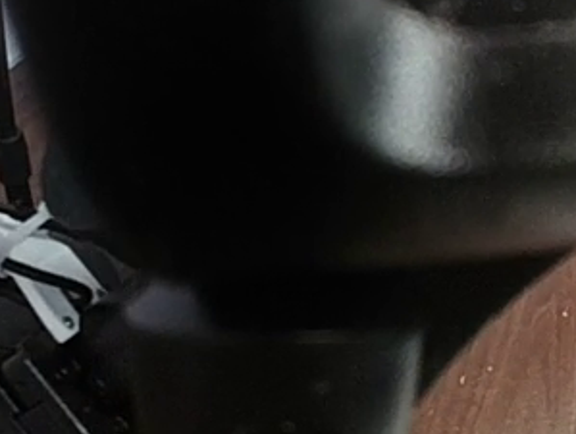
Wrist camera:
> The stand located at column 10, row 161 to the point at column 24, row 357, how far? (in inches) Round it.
7
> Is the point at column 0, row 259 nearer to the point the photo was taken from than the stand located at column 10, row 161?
yes
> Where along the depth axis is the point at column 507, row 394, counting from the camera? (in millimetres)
411
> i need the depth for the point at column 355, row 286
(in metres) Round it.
0.05
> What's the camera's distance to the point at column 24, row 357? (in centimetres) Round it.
21
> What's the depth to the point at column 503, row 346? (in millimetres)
442
